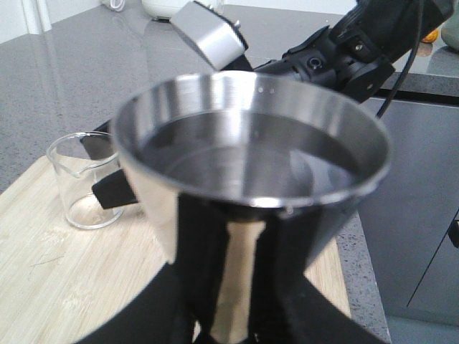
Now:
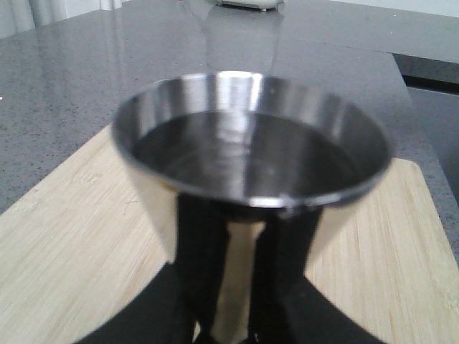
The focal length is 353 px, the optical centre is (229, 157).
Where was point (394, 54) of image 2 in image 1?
hidden
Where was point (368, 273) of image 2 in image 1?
hidden
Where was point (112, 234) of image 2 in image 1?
[14, 304]
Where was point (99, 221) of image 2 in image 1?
[1, 290]
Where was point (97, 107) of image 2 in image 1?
[16, 150]
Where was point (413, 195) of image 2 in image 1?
hidden
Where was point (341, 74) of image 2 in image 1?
hidden
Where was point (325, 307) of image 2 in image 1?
on the gripper
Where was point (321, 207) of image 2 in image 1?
on the gripper
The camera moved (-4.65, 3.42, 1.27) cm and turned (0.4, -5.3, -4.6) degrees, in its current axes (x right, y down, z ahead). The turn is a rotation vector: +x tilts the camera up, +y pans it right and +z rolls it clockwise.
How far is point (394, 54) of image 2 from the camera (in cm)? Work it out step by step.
Match in image 1: hidden, so can't triangulate
Depth ≈ 69.9 cm
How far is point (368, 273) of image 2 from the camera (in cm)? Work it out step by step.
Match in image 1: hidden, so can't triangulate
Depth ≈ 20.7 cm
